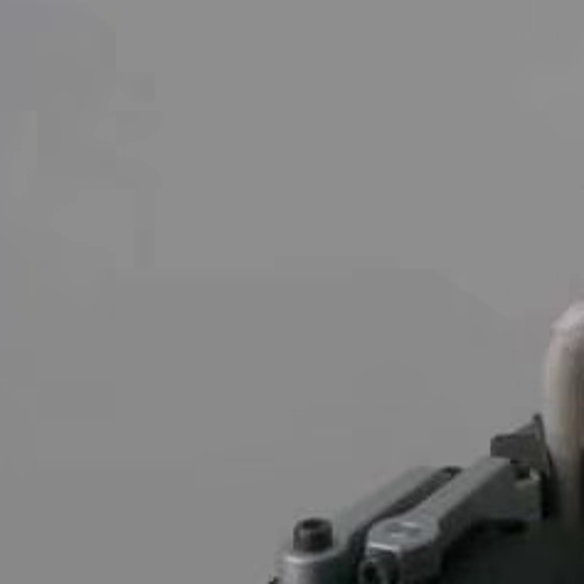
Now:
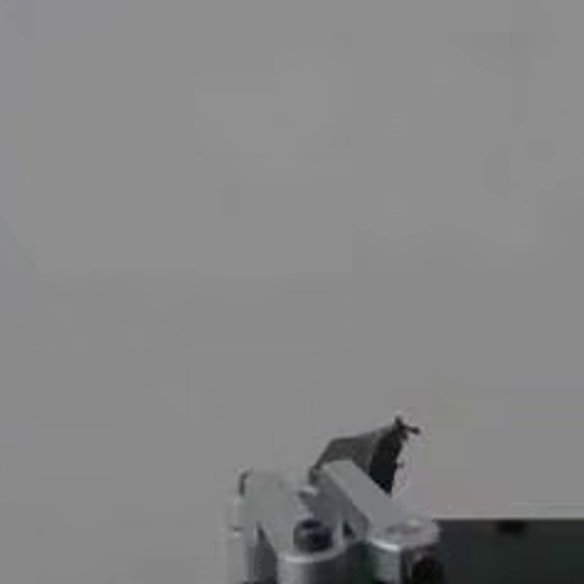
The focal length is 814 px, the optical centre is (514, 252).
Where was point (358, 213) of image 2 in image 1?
[209, 270]
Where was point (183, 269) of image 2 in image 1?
[12, 353]
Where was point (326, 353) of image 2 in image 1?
[190, 431]
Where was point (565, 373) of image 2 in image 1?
[463, 426]
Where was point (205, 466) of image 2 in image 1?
[64, 573]
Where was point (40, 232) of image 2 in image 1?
out of view
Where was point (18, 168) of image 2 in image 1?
out of view
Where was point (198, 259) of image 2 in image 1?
[28, 340]
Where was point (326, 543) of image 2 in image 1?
on the gripper
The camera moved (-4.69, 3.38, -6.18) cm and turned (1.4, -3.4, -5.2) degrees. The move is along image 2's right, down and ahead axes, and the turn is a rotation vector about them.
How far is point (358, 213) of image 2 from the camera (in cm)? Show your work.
In image 1: (209, 270)
Lens distortion: small
Without the rotation = (209, 270) rotated by (-1.4, 3.4, 5.2) degrees = (262, 264)
Shift in x = 262 - 358 = -96 px
Pixels from centre = 262 - 514 = -252 px
Depth = (focal length * move right - pixels from centre * move ahead) / shift = (814 * (-4.69) - (-252) * (-6.18)) / (-96) = (-3817.66 - 1557.36) / (-96) = -5375.02 / (-96) = 56.0 cm
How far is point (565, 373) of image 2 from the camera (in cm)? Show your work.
In image 1: (463, 426)
Lens distortion: small
Without the rotation = (463, 426) rotated by (-1.4, 3.4, 5.2) degrees = (495, 443)
Shift in x = 495 - 565 = -70 px
Pixels from centre = 495 - 514 = -19 px
Depth = (focal length * move right - pixels from centre * move ahead) / shift = (814 * (-4.69) - (-19) * (-6.18)) / (-70) = (-3817.66 - 117.42) / (-70) = -3935.08 / (-70) = 56.2 cm
